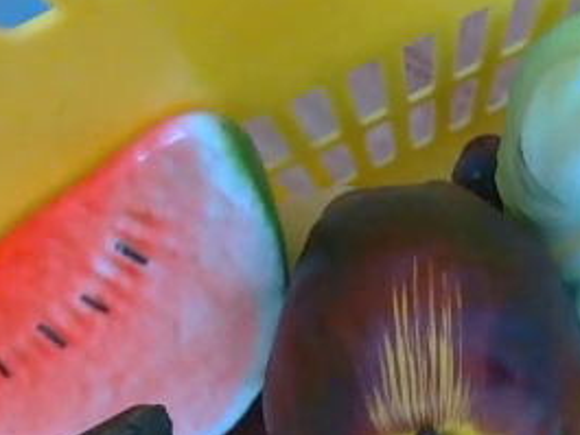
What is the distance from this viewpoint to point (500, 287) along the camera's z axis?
166mm

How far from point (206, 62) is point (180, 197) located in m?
0.035

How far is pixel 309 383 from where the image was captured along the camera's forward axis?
0.170m

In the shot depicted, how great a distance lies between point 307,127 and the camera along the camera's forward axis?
0.738 ft

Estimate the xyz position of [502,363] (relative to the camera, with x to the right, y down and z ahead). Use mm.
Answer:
(41, 28, 160)

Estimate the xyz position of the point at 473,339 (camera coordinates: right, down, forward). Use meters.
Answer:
(0.035, 0.023, 0.160)

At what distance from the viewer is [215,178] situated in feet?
0.628

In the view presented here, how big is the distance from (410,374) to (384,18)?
7.5 centimetres

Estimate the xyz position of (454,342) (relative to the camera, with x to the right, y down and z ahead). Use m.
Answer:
(0.031, 0.024, 0.160)

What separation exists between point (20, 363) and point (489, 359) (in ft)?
0.385

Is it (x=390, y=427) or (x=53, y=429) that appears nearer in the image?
(x=390, y=427)

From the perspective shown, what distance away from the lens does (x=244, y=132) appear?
201mm

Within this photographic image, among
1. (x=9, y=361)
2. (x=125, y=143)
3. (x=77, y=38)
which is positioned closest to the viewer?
(x=77, y=38)

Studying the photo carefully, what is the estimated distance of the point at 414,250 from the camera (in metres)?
0.169

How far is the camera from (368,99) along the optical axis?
8.87 inches

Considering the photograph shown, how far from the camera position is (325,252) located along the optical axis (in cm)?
18.1

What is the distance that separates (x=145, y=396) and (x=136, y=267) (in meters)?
0.038

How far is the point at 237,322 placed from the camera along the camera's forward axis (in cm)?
21.0

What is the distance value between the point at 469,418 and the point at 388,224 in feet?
0.143

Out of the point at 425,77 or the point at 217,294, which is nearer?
the point at 217,294

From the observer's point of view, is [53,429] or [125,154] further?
[53,429]

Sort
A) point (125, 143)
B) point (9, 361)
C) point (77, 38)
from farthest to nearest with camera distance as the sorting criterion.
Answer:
1. point (9, 361)
2. point (125, 143)
3. point (77, 38)

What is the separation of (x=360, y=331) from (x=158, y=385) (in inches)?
2.97
